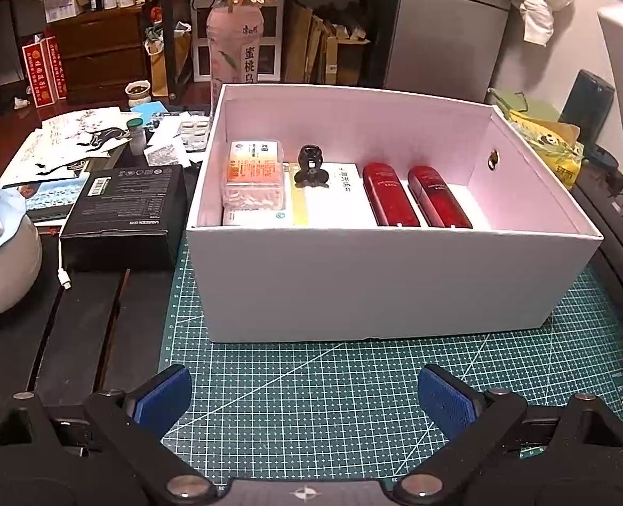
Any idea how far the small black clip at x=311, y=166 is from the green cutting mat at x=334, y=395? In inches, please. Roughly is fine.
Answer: I'd say 9 inches.
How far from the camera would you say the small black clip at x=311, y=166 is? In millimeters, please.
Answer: 381 millimeters or so.
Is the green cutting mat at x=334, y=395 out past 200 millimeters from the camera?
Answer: yes
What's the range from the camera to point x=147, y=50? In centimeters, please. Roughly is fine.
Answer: Depth: 155 centimeters.
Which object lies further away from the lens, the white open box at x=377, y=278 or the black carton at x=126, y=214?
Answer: The black carton is deeper.
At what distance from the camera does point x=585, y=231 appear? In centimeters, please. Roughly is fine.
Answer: Approximately 25 centimeters.
